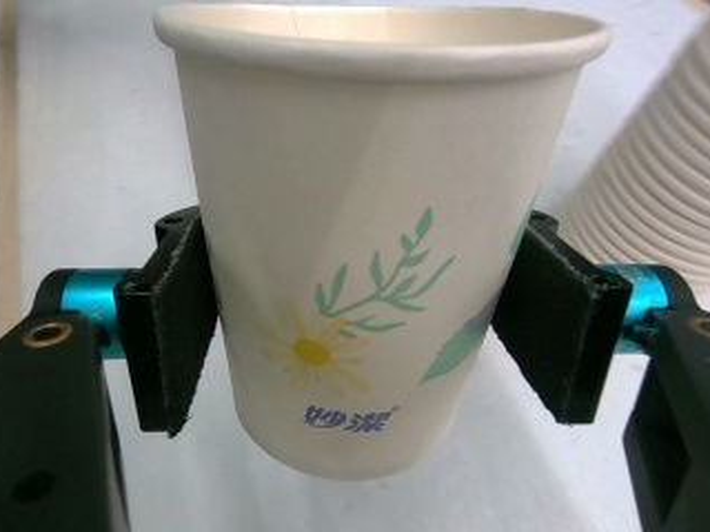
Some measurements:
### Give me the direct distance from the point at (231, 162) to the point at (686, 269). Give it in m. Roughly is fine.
It comes to 0.19 m.

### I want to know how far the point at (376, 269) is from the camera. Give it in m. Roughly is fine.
The point at (376, 269) sits about 0.06 m away.

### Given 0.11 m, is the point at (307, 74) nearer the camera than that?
Yes

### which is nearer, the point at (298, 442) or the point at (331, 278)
That would be the point at (331, 278).

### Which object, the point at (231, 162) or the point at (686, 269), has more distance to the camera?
It would be the point at (686, 269).

